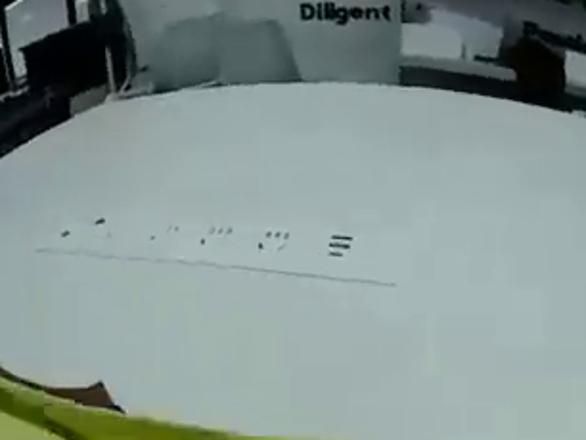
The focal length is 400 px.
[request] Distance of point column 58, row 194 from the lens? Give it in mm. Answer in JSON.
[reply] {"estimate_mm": 399}
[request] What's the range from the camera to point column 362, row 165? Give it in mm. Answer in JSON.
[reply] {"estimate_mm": 375}
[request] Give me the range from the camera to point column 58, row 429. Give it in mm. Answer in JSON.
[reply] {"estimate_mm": 131}
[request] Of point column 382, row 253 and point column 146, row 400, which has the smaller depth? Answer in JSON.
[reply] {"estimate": "point column 146, row 400"}
